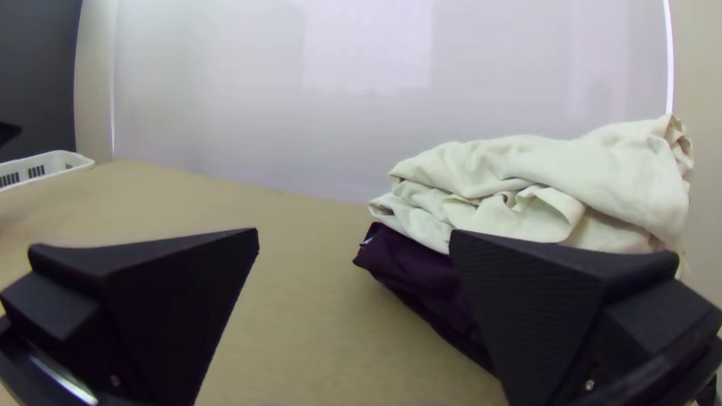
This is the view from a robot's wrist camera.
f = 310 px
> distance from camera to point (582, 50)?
0.480 metres.
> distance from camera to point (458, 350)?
0.249 metres.
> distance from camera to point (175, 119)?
0.827 metres.
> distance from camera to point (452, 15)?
0.542 metres.
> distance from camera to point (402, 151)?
0.663 metres.
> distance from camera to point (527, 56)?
0.527 metres.
